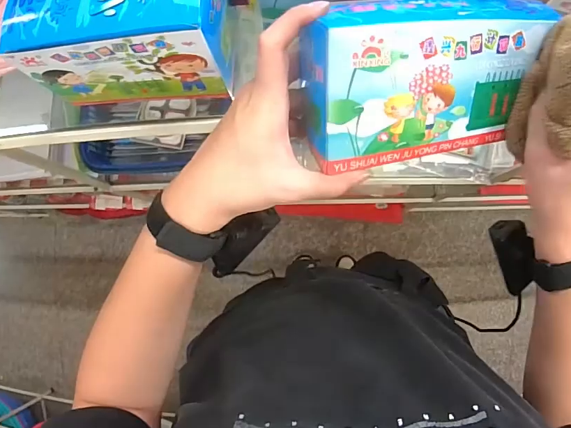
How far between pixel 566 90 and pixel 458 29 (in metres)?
0.09

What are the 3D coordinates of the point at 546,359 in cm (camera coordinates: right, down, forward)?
(22.7, 12.9, 31.3)

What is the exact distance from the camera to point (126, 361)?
32.2 cm

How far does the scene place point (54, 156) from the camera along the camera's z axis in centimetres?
71.5

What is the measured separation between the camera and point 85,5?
0.794 ft

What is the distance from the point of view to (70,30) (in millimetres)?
245

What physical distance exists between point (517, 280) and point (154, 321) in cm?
32.1

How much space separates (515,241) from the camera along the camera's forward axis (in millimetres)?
333

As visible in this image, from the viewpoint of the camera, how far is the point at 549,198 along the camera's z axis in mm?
278

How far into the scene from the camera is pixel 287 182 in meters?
0.29

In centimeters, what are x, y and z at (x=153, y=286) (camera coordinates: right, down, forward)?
(-9.9, 5.5, 31.1)

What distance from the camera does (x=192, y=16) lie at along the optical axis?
240 millimetres

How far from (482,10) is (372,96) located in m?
0.10

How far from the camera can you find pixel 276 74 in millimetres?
253

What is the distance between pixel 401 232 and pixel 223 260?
1.25 m

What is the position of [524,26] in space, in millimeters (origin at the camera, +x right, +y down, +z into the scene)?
(170, -135, 254)
